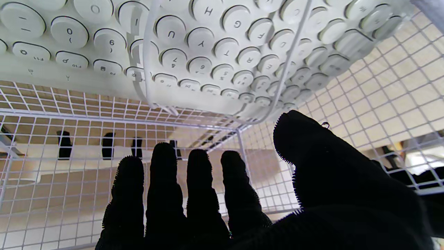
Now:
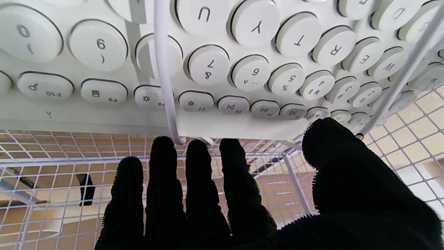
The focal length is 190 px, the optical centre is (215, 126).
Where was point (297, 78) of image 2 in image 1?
[229, 74]
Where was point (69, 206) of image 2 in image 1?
[45, 159]
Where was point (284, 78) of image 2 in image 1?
[221, 73]
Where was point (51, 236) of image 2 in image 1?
[29, 184]
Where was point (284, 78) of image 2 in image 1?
[221, 72]
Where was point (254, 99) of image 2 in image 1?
[203, 83]
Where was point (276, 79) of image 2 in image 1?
[216, 72]
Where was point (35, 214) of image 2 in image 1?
[14, 163]
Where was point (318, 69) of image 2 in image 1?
[242, 69]
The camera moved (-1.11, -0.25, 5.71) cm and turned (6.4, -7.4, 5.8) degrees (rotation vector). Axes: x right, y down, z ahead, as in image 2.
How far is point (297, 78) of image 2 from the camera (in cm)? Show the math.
Same point in image 1: (229, 74)
Lens distortion: small
Corrected for the turn = (229, 74) rotated by (-6.4, 7.4, -5.8) degrees = (249, 93)
Parallax in x = 249 - 297 = -48 px
Pixels from centre = 249 - 215 = 34 px
Depth = (focal length * move right - pixels from centre * move ahead) / parallax = (190 * (-1.11) - 34 * 5.71) / (-48) = (-210.9 - 194.14) / (-48) = -405.04 / (-48) = 8.4 cm
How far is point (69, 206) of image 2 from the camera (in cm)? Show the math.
Same point in image 1: (45, 159)
Lens distortion: small
Corrected for the turn = (45, 159) rotated by (-6.4, 7.4, -5.8) degrees = (86, 192)
Parallax in x = 86 - 69 = 17 px
Pixels from centre = 86 - 215 = -129 px
Depth = (focal length * move right - pixels from centre * move ahead) / parallax = (190 * (-1.11) - (-129) * 5.71) / 17 = (-210.9 - (-736.59)) / 17 = 525.69 / 17 = 30.9 cm
